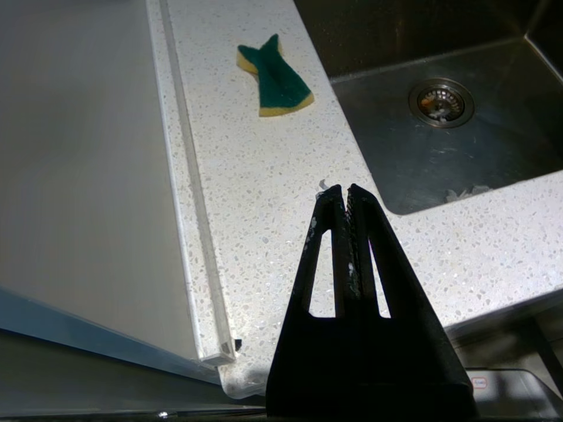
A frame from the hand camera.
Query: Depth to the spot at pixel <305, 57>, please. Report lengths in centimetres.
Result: approximately 40.1 cm
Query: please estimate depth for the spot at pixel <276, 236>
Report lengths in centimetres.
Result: approximately 30.3 cm
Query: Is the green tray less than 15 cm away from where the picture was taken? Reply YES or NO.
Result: green tray not visible
